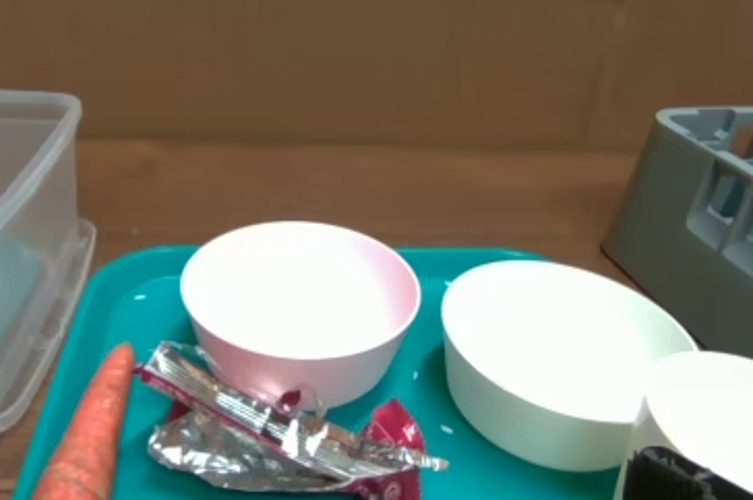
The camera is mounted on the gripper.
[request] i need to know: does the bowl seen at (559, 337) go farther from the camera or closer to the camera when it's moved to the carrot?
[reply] Closer
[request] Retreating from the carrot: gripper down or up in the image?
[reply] Up
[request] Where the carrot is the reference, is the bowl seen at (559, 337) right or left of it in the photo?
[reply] Right
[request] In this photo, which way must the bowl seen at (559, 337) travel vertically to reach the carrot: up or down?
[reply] Down
